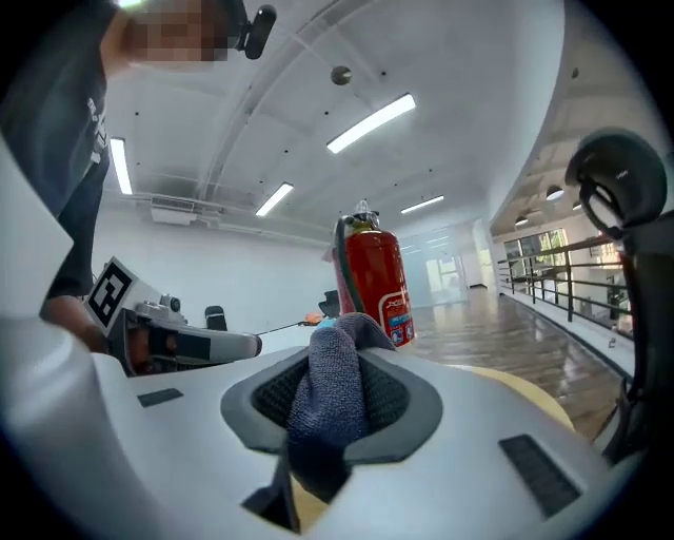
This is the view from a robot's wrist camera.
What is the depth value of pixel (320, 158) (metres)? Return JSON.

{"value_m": 3.03}

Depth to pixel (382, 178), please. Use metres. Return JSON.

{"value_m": 4.00}

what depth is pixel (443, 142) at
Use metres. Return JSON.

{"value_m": 2.63}

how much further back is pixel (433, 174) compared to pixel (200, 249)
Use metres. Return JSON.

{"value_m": 0.52}

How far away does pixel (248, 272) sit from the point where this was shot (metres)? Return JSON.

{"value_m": 4.08}

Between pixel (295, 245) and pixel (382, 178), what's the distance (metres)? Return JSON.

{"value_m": 3.49}

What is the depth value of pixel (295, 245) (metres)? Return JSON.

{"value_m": 5.40}

